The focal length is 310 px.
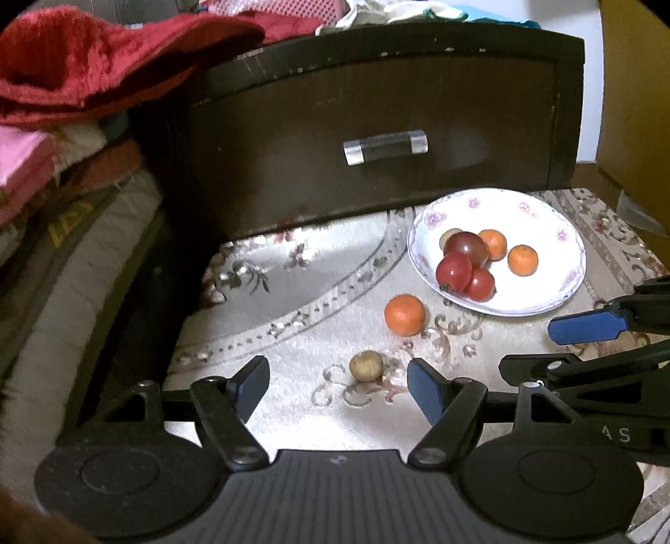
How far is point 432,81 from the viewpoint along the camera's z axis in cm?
25.7

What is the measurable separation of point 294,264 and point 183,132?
205 millimetres

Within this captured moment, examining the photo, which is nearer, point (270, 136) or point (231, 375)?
point (231, 375)

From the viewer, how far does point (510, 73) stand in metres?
0.237

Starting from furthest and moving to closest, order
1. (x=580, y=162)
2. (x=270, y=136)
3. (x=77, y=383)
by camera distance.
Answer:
(x=580, y=162)
(x=270, y=136)
(x=77, y=383)

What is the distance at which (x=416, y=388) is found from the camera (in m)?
0.127

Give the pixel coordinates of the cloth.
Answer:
[260,293]

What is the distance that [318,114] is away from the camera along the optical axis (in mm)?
286

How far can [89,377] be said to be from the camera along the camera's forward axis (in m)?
0.200

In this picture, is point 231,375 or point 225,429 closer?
point 225,429

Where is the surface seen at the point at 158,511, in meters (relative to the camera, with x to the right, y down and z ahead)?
(-0.032, 0.040, 0.038)

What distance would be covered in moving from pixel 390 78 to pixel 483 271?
0.209 metres

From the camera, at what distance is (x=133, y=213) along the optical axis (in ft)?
0.957

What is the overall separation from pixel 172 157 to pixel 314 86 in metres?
0.185

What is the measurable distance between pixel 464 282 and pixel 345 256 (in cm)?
14.7

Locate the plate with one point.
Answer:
[544,301]

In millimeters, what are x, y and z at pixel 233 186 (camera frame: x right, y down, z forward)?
(-124, -124, 345)

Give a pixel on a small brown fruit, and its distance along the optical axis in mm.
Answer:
[366,366], 225 mm

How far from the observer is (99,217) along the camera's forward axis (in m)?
0.240

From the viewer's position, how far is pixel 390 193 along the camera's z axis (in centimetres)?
35.9
